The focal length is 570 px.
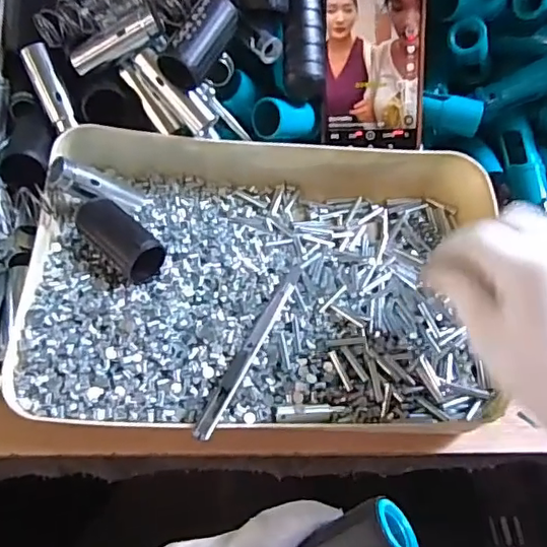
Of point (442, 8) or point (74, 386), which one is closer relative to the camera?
point (74, 386)

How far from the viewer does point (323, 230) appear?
0.465 m

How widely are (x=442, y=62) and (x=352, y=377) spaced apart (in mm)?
295

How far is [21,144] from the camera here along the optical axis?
0.403 metres

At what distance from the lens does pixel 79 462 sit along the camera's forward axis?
1.258 ft

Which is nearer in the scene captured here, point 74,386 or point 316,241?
point 74,386

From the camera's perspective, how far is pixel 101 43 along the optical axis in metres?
0.414

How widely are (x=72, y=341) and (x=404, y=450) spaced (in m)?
0.233

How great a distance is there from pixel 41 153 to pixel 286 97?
182 millimetres

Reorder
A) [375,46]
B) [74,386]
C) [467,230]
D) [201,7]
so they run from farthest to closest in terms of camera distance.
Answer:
[375,46] > [201,7] > [74,386] > [467,230]

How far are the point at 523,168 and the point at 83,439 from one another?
0.409 metres

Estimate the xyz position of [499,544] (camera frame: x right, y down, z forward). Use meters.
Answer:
(0.261, 0.314, 0.656)

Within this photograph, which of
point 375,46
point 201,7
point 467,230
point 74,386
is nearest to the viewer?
point 467,230

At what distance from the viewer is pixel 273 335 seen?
378mm

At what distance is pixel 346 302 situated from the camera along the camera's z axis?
40.4 cm

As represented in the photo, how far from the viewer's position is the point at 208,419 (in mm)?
338

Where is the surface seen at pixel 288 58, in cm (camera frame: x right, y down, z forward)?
(1.1, -15.8, 42.8)

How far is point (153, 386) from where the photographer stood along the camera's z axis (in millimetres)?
358

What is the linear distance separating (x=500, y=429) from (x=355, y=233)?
0.180 m

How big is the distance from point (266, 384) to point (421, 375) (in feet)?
0.338

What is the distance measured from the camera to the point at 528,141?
0.496m

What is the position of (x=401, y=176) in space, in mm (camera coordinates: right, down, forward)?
(106, -80, 478)

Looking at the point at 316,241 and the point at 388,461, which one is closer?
the point at 388,461
